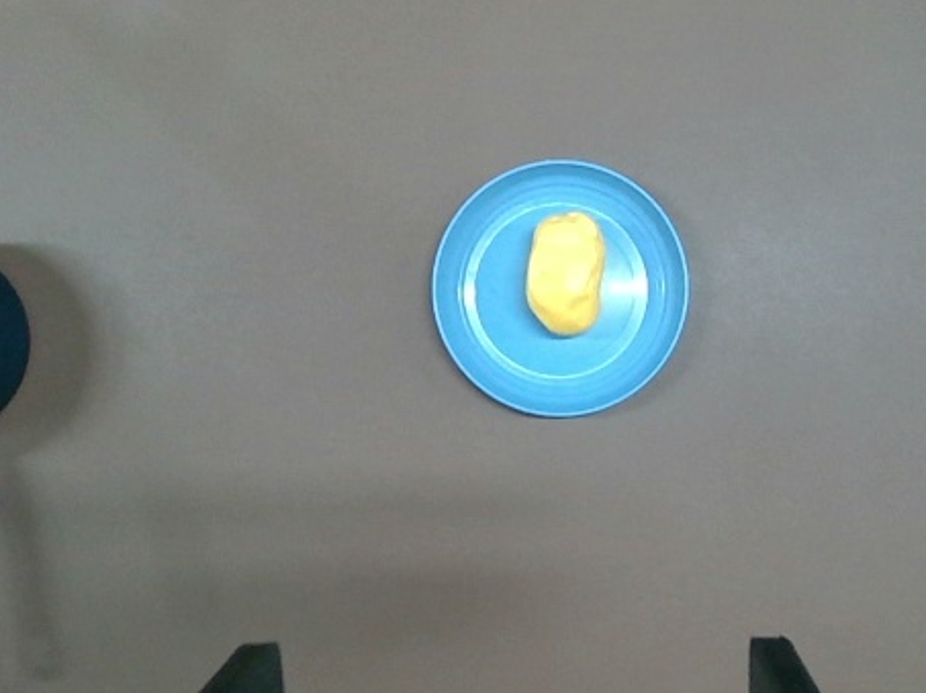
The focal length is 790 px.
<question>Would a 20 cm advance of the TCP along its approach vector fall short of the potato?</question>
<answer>Yes.</answer>
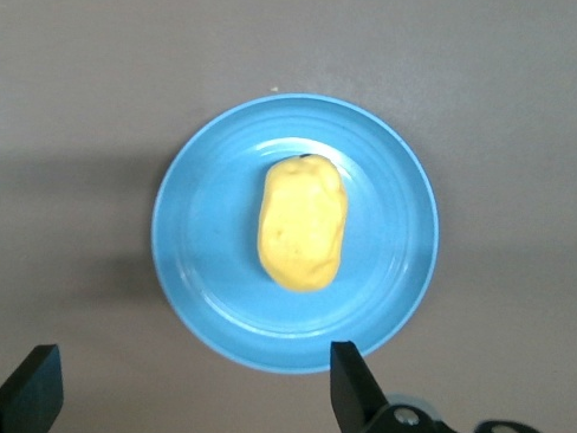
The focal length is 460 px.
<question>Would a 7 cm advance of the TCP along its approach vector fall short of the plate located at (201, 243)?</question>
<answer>Yes.</answer>
